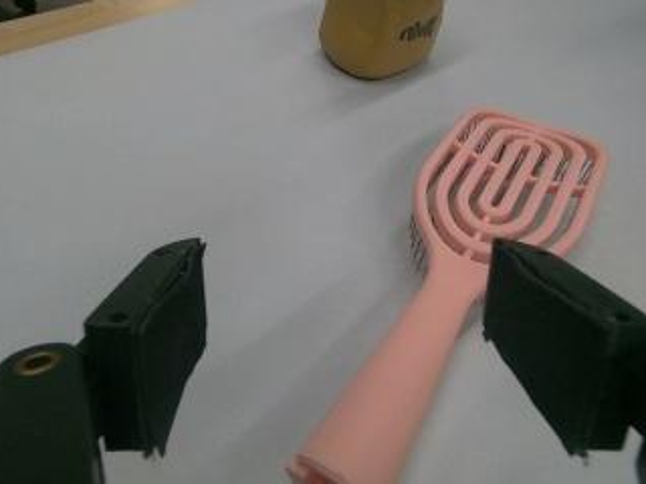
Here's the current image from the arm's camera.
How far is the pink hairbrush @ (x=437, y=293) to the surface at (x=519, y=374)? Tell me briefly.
My estimate is 3.4 inches.
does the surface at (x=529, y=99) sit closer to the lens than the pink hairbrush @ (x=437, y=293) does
no
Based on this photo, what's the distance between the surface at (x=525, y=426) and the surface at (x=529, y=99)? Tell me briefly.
Best guess: 9.0 inches.
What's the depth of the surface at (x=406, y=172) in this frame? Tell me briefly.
The surface at (x=406, y=172) sits about 10.0 inches away.
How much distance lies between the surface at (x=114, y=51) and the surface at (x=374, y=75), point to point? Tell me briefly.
About 7.4 inches.
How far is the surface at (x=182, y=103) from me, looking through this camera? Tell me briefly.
It's 10.9 inches away.
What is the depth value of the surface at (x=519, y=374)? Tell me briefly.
Approximately 3.5 inches.
